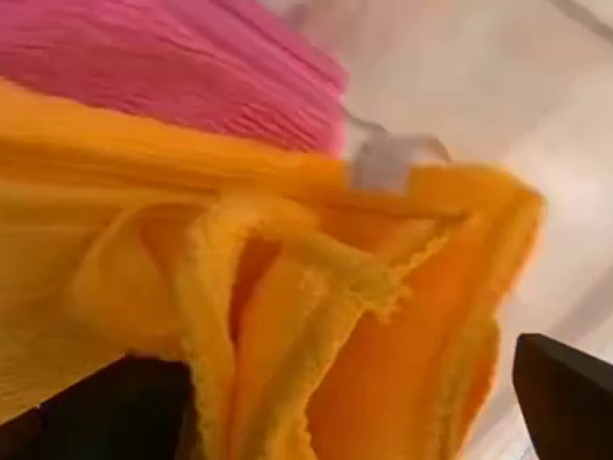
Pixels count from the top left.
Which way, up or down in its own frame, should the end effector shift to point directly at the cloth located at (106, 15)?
Move the gripper up.
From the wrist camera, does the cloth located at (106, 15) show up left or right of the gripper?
For the cloth located at (106, 15), it's left.
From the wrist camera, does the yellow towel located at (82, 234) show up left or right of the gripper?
For the yellow towel located at (82, 234), it's left.
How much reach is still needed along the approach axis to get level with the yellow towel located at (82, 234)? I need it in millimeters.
12 mm.
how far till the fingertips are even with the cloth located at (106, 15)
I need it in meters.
Looks like 0.034 m.
